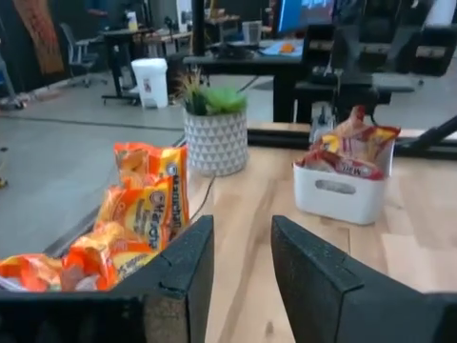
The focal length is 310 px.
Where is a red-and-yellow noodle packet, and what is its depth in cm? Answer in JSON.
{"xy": [134, 206], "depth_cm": 40.4}
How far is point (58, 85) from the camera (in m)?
5.508
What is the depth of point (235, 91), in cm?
60.4
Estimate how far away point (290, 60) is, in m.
1.025
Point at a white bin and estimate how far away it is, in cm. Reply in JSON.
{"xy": [149, 68], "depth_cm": 402.9}
